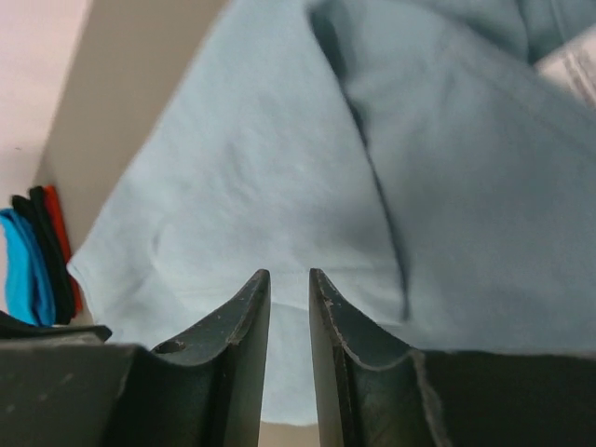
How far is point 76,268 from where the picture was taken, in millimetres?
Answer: 539 millimetres.
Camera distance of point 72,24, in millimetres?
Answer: Depth: 397 millimetres.
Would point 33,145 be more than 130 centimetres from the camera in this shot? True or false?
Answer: False
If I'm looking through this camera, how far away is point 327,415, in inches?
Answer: Around 3.2 inches.
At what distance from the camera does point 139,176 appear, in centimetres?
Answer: Point 139,176 sits about 33.2 centimetres away.
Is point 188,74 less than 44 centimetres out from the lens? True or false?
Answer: True
